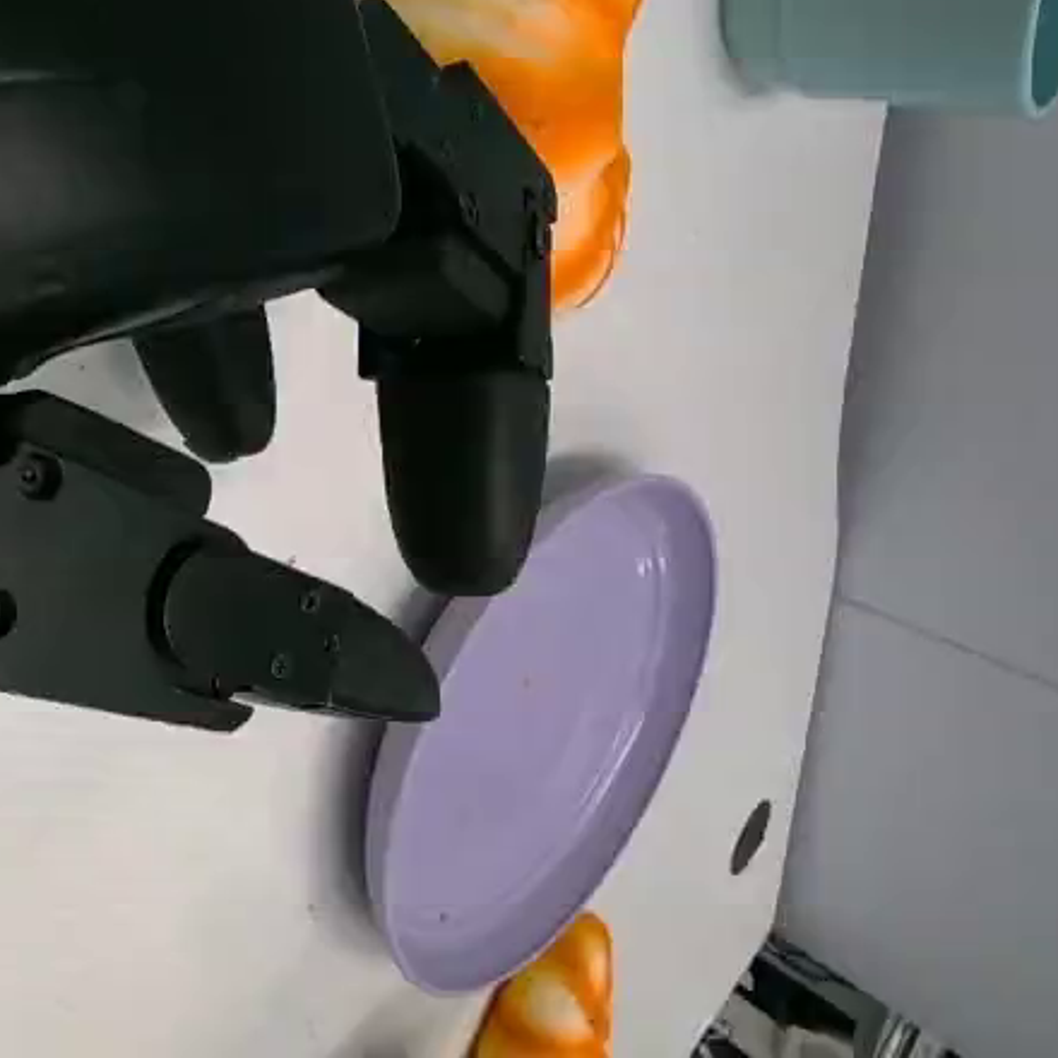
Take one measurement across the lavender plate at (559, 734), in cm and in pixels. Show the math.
Actual span ≈ 19.0 cm
Edges: (419, 981), (651, 477)
Span in pixels = √((651 − 419)² + (981 − 477)²) = 555 px
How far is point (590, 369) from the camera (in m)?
0.32
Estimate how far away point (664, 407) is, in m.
0.36
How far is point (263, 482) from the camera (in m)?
0.23
